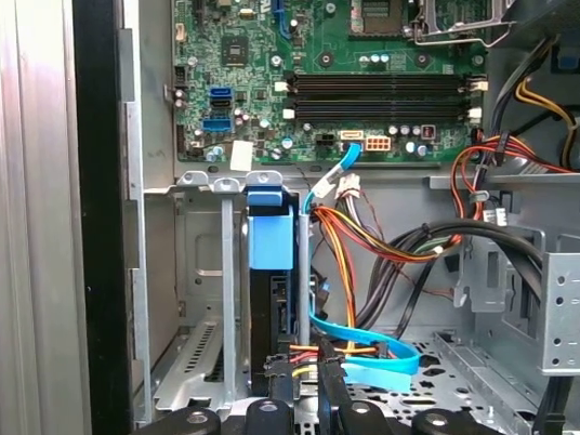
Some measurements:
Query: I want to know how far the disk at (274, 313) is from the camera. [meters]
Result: Approximately 0.217 m.
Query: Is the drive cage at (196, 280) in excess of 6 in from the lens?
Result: Yes
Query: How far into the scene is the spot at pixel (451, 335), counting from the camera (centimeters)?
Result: About 37.2 cm from the camera.
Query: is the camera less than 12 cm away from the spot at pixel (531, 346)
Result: No
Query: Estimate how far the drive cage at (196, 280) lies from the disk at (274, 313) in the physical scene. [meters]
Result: My estimate is 0.169 m.
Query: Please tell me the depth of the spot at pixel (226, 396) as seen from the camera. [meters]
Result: The depth is 0.218 m.
